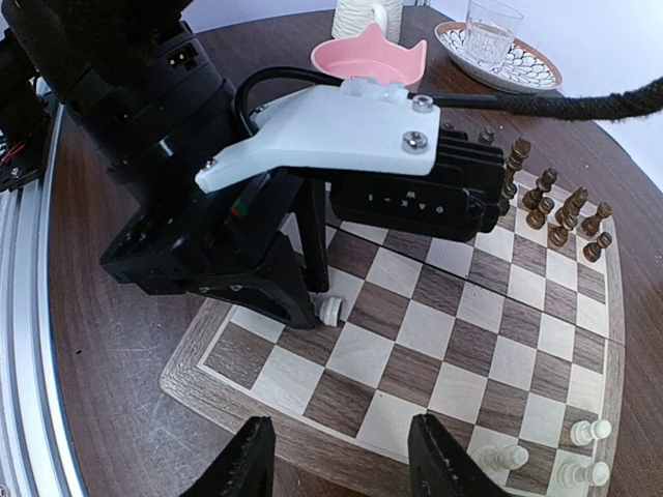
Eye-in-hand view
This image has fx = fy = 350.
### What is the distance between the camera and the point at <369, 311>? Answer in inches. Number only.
8

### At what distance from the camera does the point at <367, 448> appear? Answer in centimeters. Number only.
16

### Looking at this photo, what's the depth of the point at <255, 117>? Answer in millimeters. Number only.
127

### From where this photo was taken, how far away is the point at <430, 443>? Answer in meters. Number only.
0.08

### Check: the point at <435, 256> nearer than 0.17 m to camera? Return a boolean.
false

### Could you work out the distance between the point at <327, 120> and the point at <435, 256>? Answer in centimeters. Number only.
15

